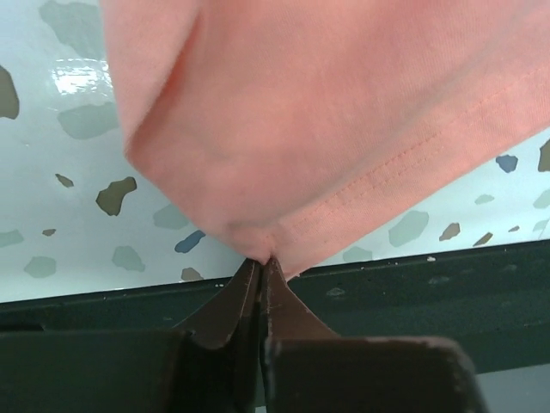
What is the distance between the camera and point x=389, y=328?
=> 0.185 metres
Tell me the distance from the viewpoint to point x=492, y=87.
=> 0.115 metres
what is the distance from camera to point x=453, y=307 minus the distance to point x=440, y=196
=> 0.041 metres
